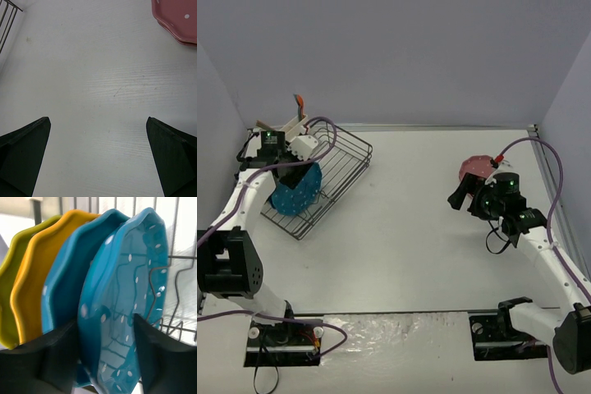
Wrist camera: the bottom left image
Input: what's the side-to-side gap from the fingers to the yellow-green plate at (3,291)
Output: Left 95 mm.
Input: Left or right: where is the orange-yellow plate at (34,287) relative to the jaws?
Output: Left.
